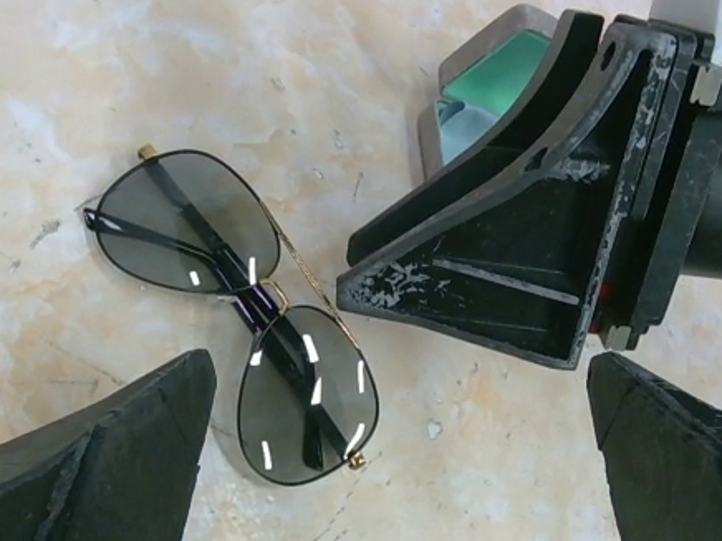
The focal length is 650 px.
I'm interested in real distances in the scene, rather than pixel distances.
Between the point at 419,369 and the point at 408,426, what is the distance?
2.8cm

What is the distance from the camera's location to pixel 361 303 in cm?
21.2

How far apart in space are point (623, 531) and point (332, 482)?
5.89 inches

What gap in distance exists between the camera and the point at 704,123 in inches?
6.50

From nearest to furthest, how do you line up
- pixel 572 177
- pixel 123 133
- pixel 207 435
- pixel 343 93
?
pixel 572 177 < pixel 207 435 < pixel 123 133 < pixel 343 93

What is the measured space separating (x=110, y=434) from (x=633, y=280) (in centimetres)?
15.4

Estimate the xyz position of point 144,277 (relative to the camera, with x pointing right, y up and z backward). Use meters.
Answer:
(-0.079, -0.003, -0.240)

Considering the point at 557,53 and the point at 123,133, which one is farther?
the point at 123,133

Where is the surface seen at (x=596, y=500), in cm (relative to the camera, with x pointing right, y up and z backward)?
(12.6, -12.3, -33.6)

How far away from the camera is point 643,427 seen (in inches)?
4.40

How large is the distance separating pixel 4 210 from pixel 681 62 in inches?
8.33

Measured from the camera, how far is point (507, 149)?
0.222 meters

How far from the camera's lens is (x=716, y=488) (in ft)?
0.280

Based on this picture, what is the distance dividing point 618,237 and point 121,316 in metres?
0.168

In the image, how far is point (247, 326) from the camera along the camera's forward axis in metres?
0.257

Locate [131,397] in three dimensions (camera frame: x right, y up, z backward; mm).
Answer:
(-40, -23, -116)

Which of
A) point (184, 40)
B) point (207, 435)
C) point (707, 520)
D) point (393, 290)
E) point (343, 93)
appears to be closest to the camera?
point (707, 520)

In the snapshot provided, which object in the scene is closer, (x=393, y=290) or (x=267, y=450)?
(x=393, y=290)

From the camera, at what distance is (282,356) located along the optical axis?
25.5 centimetres

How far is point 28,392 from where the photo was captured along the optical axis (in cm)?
20.7

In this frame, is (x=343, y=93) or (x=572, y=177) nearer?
(x=572, y=177)

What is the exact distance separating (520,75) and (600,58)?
161mm

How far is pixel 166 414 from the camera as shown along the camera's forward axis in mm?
123
